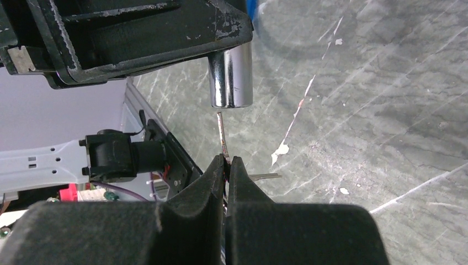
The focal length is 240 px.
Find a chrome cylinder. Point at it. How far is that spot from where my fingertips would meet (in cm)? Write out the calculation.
Where the fingertips would meet: at (228, 161), depth ≈ 14.9 cm
Chrome cylinder: at (231, 85), depth ≈ 12.8 cm
Ahead = object depth - fingertip depth = 12.8 - 14.9 = -2.1 cm
Right of the fingertips ≈ 0.2 cm
Down from the fingertips ≈ -4.3 cm
Distance = sqrt(ahead^2 + right^2 + down^2) = sqrt((-2.1)^2 + 0.2^2 + (-4.3)^2) = 4.8 cm
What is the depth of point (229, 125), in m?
0.350
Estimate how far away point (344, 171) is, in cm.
22.7
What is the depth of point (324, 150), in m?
0.242
